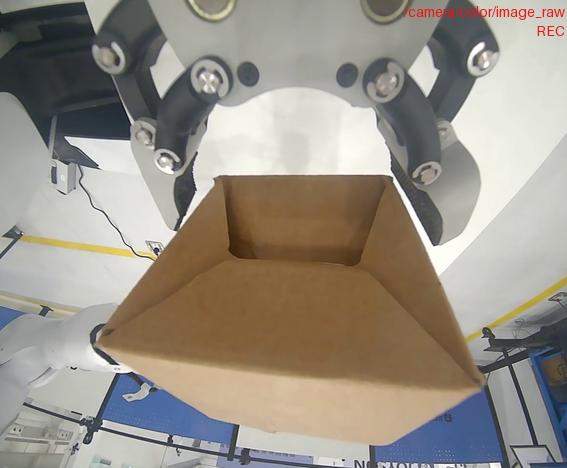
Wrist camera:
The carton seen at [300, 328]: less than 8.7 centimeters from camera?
Yep.
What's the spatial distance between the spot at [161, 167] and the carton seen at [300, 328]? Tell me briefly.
I'd say 7.9 centimeters.
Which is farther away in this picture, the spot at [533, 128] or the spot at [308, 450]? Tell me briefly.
I'd go with the spot at [308, 450].
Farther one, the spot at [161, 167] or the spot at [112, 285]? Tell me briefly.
The farther one is the spot at [112, 285].
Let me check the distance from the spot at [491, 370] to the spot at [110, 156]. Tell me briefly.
approx 412.1 centimeters
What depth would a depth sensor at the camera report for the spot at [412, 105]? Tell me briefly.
The camera is 6.2 centimeters from the spot at [412, 105].
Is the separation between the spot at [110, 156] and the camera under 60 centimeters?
Nope.
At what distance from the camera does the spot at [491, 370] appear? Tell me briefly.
257.0 centimeters from the camera.
